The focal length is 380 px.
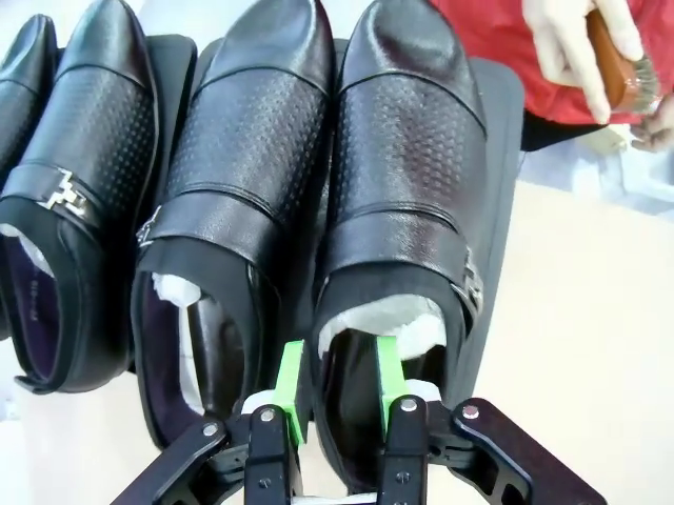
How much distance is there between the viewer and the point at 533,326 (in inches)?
12.02

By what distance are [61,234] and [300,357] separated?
0.478ft

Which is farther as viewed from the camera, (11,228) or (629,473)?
(629,473)

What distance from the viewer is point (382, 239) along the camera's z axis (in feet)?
0.455

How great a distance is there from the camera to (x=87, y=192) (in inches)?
6.98

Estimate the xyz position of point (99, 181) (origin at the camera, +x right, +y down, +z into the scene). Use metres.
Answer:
(-0.135, -0.043, 0.184)

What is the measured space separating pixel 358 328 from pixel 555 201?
0.275 meters

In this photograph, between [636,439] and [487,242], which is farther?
[636,439]

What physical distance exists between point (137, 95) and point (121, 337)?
0.507ft

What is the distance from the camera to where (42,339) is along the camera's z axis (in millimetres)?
202

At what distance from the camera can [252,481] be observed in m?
0.076

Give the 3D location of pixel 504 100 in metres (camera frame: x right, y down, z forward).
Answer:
(0.103, -0.097, 0.207)

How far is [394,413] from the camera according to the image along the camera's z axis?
0.314ft

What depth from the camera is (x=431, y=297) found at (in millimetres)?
131

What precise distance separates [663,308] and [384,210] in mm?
366

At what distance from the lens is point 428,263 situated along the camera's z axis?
13.5cm

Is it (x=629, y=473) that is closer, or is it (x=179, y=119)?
(x=179, y=119)
